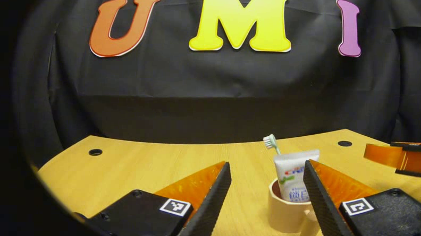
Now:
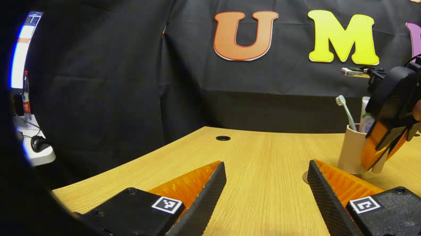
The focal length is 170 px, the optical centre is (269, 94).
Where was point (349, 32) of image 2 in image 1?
[250, 10]
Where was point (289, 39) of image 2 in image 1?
[169, 24]
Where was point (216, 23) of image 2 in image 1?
[98, 15]
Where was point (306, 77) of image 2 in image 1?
[184, 73]
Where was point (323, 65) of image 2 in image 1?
[209, 55]
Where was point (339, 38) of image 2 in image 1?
[235, 18]
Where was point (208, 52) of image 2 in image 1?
[85, 49]
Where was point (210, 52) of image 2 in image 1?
[86, 49]
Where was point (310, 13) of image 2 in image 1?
out of view
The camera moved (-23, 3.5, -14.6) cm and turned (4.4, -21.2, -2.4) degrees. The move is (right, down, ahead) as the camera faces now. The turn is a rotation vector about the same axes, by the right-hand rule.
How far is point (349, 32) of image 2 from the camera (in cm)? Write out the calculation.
In image 1: (250, 10)
Lens distortion: too large to triangulate
Depth by eye ~ 69.8 cm
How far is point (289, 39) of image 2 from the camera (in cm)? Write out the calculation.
In image 1: (169, 24)
Lens distortion: too large to triangulate
Depth by eye ~ 70.3 cm
